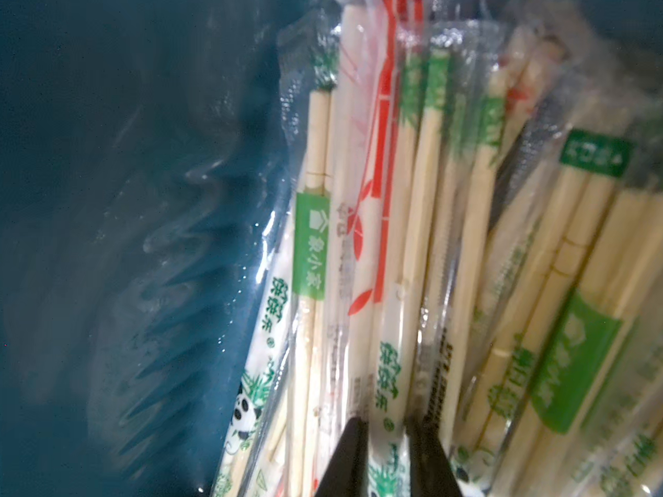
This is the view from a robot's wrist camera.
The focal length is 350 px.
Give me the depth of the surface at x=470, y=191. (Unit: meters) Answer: 0.073 meters
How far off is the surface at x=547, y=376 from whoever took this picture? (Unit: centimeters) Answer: 7.3 centimeters
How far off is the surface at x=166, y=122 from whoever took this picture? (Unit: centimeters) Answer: 7.6 centimeters
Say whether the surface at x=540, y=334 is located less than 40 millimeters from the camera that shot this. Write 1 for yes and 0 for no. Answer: 0
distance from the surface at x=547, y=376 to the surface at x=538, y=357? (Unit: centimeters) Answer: 0.4 centimeters
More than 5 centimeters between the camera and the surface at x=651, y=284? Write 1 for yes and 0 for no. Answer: 1
